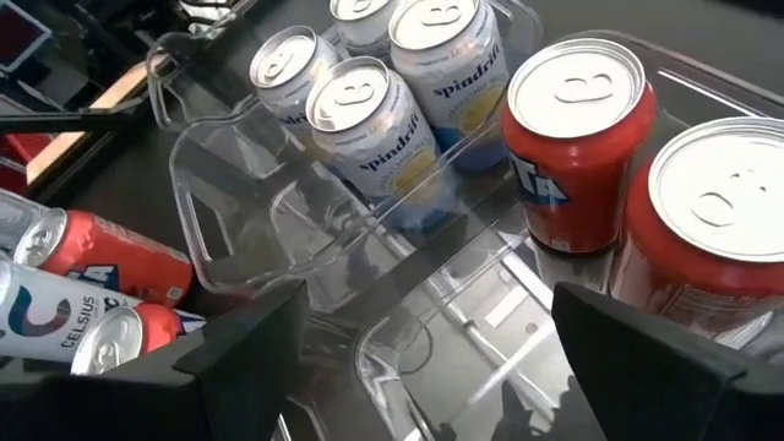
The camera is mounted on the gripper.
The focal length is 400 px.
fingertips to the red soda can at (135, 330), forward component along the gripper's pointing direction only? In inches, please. 3.5 in
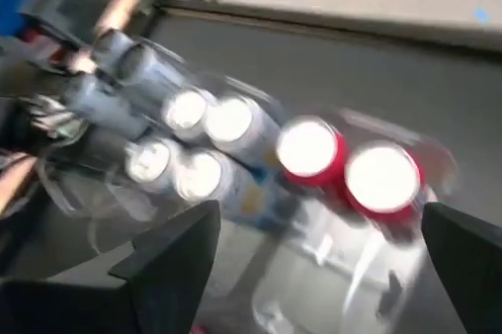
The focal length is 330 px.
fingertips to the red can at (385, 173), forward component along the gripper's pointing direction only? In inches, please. 5.7 in
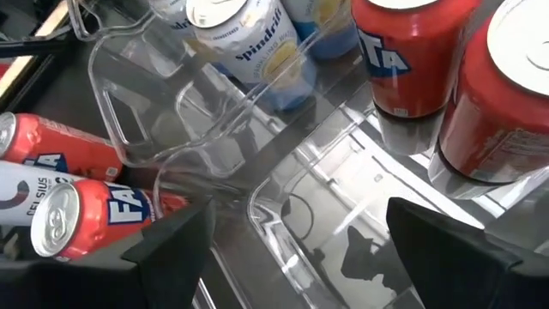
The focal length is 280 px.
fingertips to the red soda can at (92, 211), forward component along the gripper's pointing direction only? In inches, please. 3.0 in
